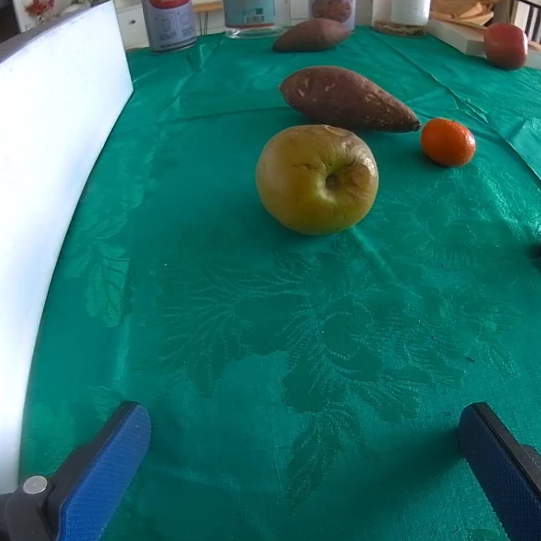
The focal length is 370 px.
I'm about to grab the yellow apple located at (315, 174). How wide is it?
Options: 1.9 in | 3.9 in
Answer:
1.9 in
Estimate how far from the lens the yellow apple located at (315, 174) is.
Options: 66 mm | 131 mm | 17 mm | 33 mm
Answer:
131 mm
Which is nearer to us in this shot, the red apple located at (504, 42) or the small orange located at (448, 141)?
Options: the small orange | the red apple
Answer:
the small orange
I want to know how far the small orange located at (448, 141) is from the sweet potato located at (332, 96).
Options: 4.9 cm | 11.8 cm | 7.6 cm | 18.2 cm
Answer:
7.6 cm
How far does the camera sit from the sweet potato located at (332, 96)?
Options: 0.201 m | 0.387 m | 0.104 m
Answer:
0.201 m
